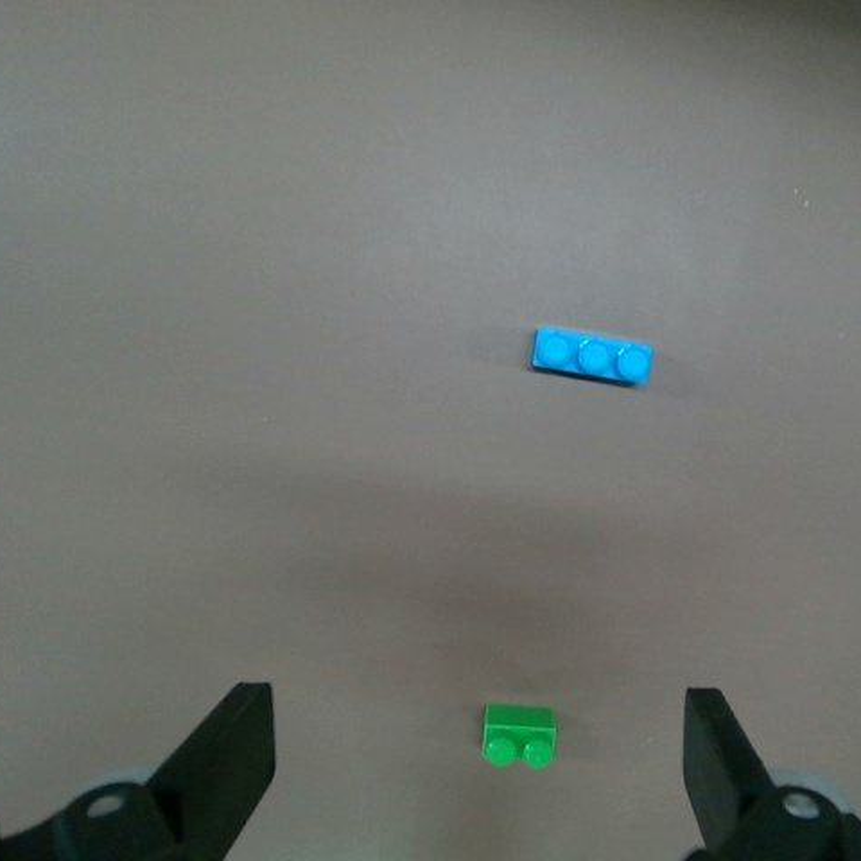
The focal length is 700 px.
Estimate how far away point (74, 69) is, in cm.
55.6
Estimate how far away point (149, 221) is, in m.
0.574
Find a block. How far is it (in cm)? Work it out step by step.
Position in the image: (598, 357)
Edge pixels: (535, 346), (652, 366)
Size in pixels = sqrt((652 - 535)^2 + (366 - 346)^2) = 119 px
Physical size: about 9.5 cm
Depth = focal length * physical size / size in pixels = 700 * 9.5 / 119 = 55.9 cm
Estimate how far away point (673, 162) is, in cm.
58.4
